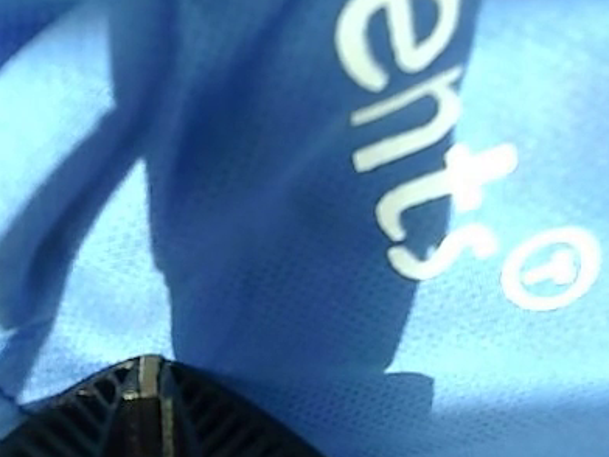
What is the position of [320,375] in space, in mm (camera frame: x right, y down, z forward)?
(3, 27, 129)

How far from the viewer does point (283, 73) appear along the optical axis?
104mm

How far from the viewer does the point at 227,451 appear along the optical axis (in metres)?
0.100

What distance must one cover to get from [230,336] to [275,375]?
1.2 centimetres

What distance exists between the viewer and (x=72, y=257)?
0.110 meters

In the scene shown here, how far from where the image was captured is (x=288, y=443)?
4.02 inches

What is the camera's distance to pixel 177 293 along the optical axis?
4.65 inches

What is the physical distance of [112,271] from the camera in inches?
4.43

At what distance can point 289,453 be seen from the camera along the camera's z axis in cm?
10.0

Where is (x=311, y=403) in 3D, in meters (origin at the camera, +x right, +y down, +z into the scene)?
(0.001, 0.032, 0.130)

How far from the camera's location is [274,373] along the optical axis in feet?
0.418

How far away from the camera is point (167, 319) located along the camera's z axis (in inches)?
4.73

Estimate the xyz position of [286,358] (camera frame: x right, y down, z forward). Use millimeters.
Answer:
(-3, 23, 126)
